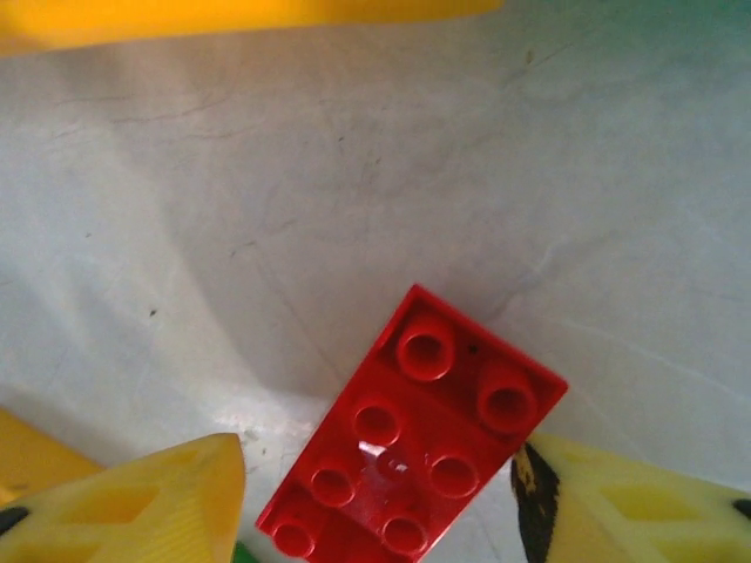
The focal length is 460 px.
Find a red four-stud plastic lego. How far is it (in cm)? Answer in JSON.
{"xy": [441, 401], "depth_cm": 8.0}
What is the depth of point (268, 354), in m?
0.109
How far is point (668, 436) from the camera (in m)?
0.094
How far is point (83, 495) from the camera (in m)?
0.068
